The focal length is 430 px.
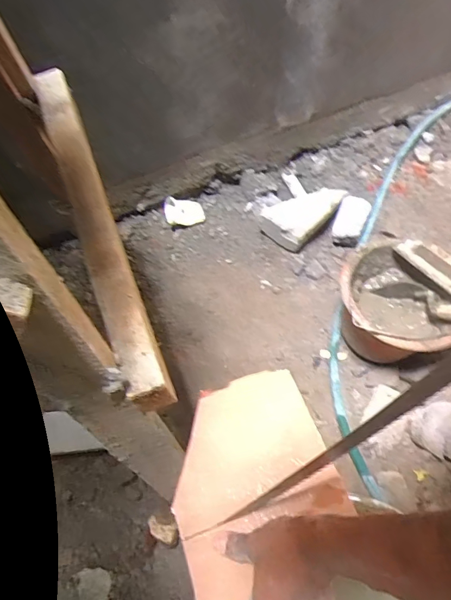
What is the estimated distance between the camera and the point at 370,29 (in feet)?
3.23

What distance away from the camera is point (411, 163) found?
122.9cm

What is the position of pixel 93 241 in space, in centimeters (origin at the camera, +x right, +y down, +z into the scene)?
(-15.1, -6.7, 49.3)

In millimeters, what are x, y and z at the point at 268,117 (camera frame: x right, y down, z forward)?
(103, -439, 1042)

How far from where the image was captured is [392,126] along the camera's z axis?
127.9 centimetres

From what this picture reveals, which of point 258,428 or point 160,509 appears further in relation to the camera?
point 160,509

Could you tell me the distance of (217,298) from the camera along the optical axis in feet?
3.41

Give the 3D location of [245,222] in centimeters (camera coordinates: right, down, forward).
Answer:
(5.2, -20.5, 114.3)

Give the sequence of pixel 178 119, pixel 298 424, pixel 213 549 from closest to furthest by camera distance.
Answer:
pixel 213 549 → pixel 298 424 → pixel 178 119

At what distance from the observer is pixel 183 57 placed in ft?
2.69

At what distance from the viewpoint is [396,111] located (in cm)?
124.7

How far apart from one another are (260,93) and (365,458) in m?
0.81

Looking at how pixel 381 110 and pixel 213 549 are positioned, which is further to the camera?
pixel 381 110

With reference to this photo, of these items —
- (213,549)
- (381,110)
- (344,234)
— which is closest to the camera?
(213,549)

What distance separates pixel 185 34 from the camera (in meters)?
0.79

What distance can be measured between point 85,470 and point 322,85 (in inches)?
39.57

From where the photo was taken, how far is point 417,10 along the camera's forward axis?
1043mm

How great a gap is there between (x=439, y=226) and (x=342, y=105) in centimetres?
40.3

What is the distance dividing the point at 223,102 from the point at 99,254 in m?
0.61

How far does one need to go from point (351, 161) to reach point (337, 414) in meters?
0.73

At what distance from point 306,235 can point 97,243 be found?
25.29 inches

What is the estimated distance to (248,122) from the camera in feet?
3.38

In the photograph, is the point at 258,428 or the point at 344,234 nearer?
the point at 258,428
